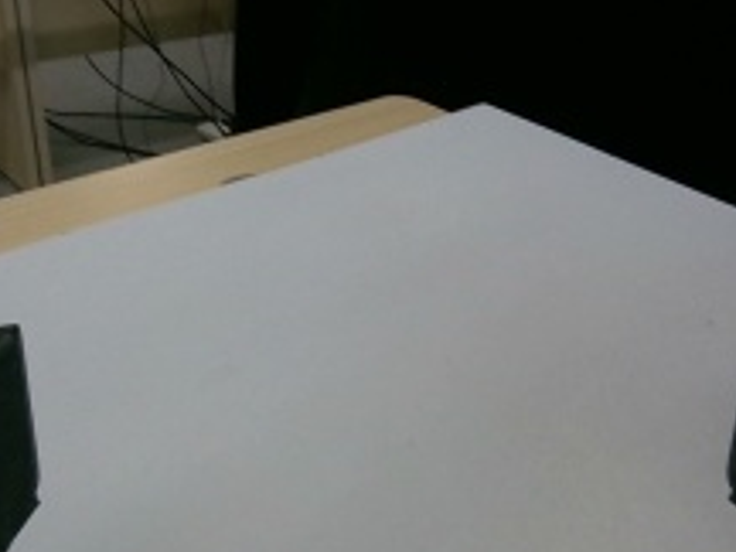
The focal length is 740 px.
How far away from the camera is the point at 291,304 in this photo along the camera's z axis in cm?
40.3

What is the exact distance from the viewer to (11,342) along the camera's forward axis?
0.08 m

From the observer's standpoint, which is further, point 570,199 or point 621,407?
point 570,199

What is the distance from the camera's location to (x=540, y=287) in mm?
438

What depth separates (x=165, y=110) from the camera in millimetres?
1860

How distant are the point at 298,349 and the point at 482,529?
0.425 feet

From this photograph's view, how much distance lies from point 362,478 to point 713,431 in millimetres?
169

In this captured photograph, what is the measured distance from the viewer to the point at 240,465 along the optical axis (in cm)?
30.5

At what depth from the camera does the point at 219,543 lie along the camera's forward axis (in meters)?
0.27

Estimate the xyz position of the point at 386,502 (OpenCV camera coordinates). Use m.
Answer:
(0.007, 0.091, 0.296)

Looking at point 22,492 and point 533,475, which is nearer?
point 22,492

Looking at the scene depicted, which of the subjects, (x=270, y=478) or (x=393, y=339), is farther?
(x=393, y=339)

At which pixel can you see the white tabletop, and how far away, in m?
(403, 383), 0.357 m

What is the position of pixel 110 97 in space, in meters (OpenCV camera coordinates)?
(-0.638, -0.443, 1.807)

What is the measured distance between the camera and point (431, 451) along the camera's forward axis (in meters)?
0.32

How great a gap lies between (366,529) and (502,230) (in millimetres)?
258

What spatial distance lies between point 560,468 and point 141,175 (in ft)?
1.24

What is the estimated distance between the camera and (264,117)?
1.59 meters
